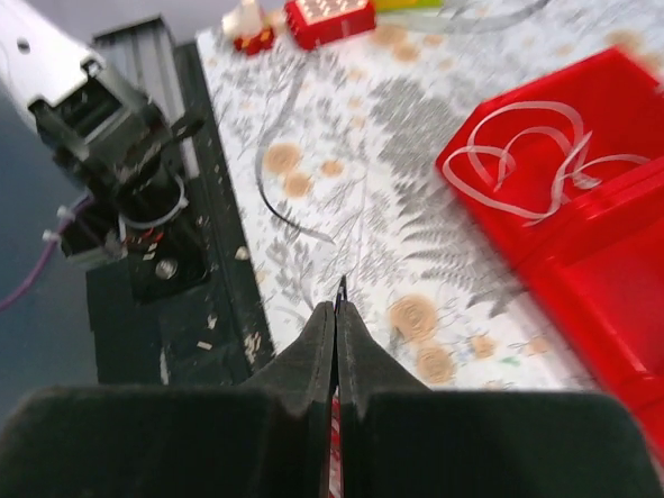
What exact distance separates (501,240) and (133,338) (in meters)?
0.316

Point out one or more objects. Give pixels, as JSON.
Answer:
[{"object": "thin dark strand", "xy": [275, 213]}]

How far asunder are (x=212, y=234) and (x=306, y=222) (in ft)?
0.306

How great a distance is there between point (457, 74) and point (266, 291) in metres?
0.321

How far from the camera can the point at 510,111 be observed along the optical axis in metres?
0.364

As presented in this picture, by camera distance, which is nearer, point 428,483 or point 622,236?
point 428,483

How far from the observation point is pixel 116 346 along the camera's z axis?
14.77 inches

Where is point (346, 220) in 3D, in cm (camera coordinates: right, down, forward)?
(1.4, -2.6, 41.0)

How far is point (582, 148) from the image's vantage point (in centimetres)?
37.9

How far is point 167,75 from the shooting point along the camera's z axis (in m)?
0.553

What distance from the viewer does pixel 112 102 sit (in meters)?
0.323

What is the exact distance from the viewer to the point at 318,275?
38.5 centimetres

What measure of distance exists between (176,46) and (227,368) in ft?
1.507

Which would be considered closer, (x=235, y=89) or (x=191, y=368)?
(x=191, y=368)

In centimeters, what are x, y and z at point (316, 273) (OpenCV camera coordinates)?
(-1.4, 2.2, 38.7)

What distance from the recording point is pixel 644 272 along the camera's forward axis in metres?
0.349

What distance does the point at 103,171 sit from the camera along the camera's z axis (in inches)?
12.75

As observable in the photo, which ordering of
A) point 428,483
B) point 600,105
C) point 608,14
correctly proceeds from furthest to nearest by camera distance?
point 608,14 → point 600,105 → point 428,483
